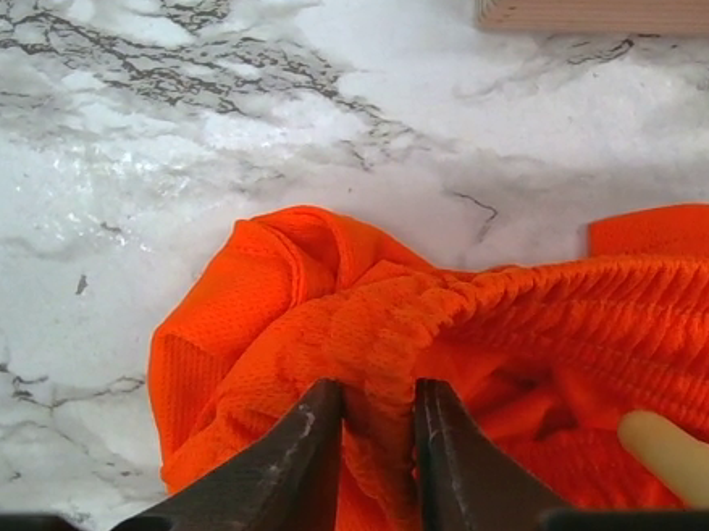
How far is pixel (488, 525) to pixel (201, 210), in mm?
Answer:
approx. 162 millimetres
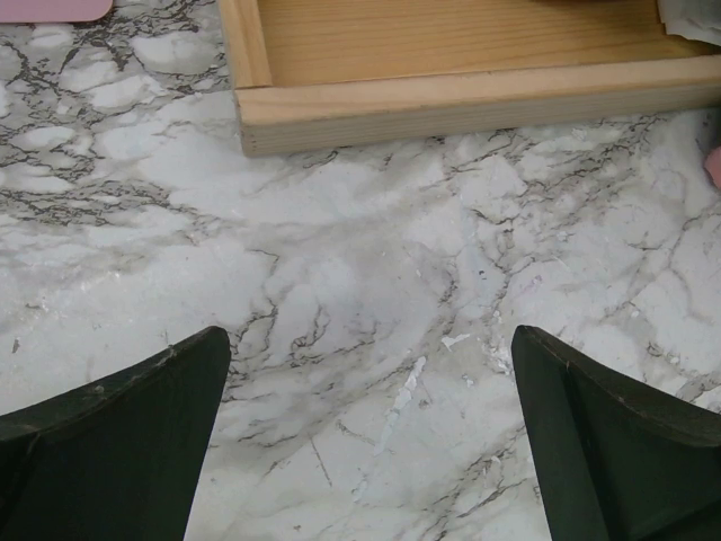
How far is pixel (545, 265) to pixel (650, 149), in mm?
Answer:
approx. 116 millimetres
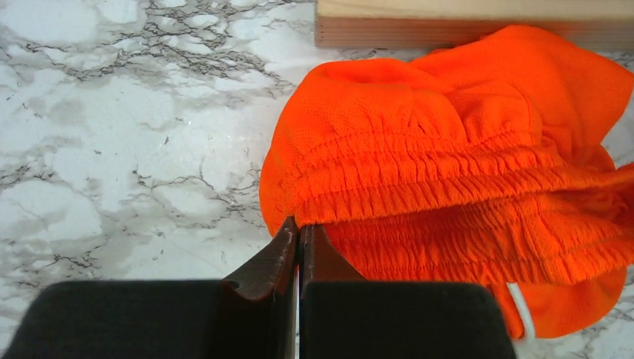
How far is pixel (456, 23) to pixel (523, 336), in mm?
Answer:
approx. 213 millimetres
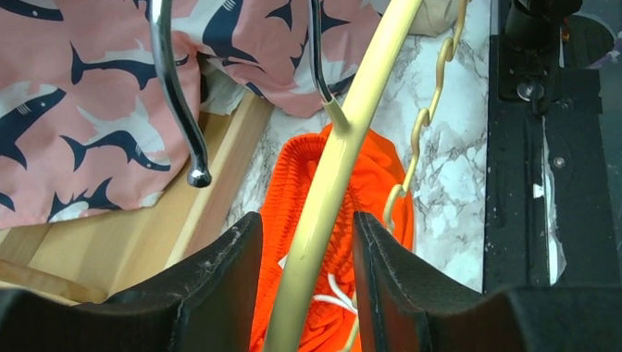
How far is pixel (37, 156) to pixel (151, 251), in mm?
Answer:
approx. 179 millimetres
